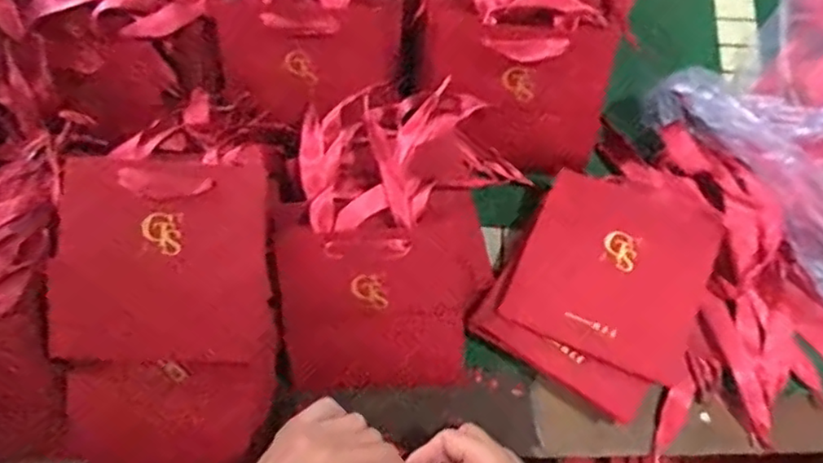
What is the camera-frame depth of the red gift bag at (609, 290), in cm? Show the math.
Opposite edges: (529, 233), (700, 302)
Physical size across the line of sight ~ 14.9 cm
Apparent size = sqrt((700 - 529)**2 + (302 - 233)**2) = 184 px
Focal length ~ 640 px
Distance from the camera = focal length * physical size / apparent size = 640 * 14.9 / 184 = 51.8 cm
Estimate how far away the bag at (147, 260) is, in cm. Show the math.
Opposite edges: (47, 270), (267, 271)
Physical size across the line of sight ~ 16.2 cm
Apparent size = sqrt((267 - 47)**2 + (271 - 270)**2) = 220 px
Distance from the camera = focal length * physical size / apparent size = 640 * 16.2 / 220 = 47.1 cm
